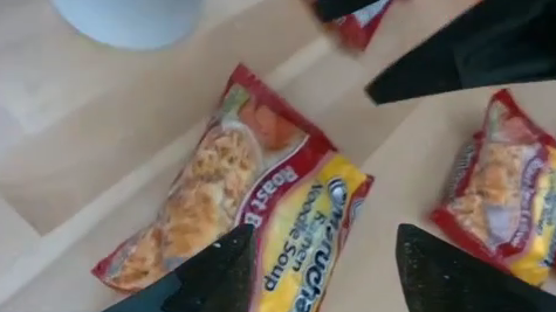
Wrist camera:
How far does the spot at pixel 179,191 lie from the point of view of this shot?
1) 4.2 in 2) 2.3 in 3) 7.7 in

3

Estimate how far the spot at pixel 179,191 lies from the spot at pixel 444,227 in the physical scene.
1) 5.6 in 2) 7.9 in

2

In this photo, does the spot at pixel 444,227 lie less than 6 in from the point the shot was taken from?
1) Yes 2) No

2

Distance of the spot at pixel 314,16 from the lens?
1) 6.4 in 2) 12.0 in

2

